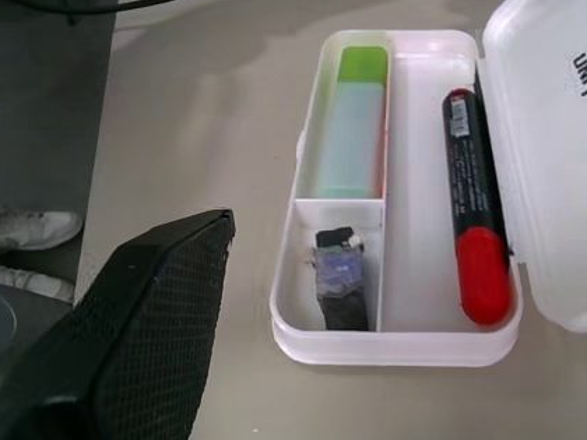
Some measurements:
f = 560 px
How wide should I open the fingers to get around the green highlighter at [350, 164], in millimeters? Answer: 29
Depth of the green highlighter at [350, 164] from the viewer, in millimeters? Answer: 260
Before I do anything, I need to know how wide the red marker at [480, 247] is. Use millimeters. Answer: 20
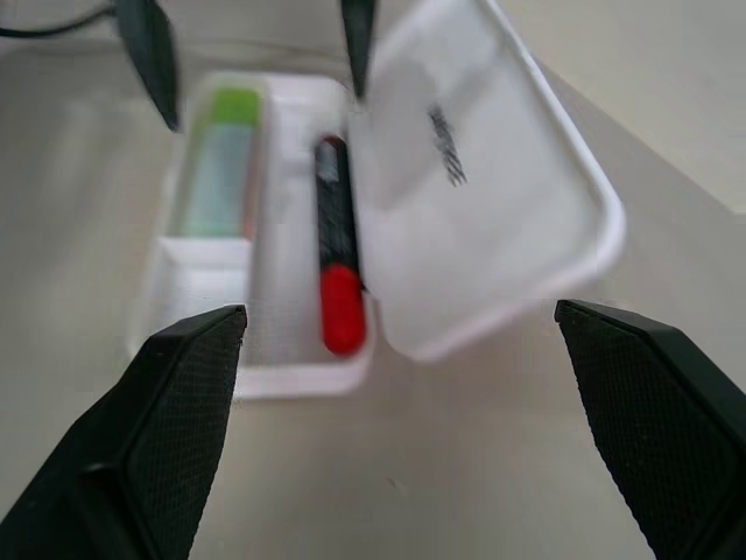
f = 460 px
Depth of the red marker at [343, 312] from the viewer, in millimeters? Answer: 201
